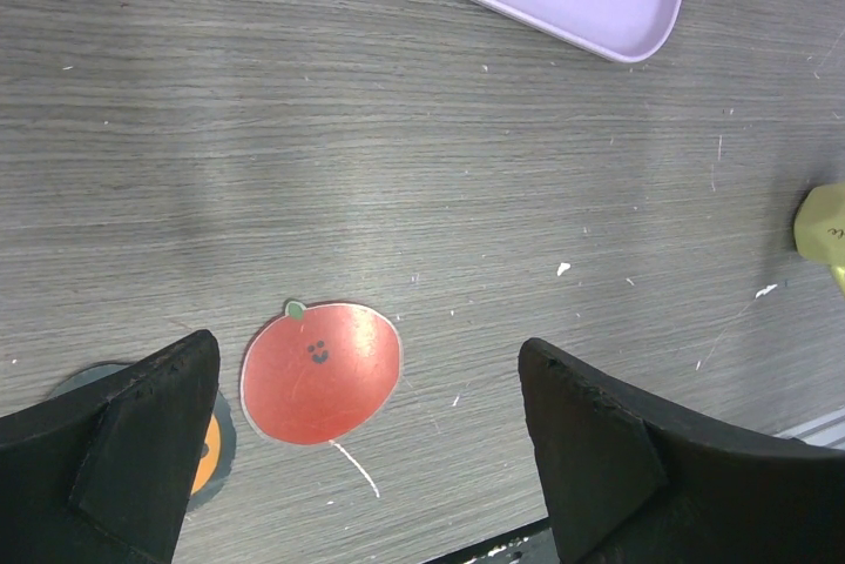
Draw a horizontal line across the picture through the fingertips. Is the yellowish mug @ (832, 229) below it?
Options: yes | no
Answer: no
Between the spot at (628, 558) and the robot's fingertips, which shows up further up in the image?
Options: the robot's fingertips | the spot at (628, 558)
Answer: the robot's fingertips
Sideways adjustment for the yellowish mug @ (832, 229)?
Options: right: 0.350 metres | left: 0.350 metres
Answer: right: 0.350 metres
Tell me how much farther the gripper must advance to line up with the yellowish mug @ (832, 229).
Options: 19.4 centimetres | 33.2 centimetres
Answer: 19.4 centimetres
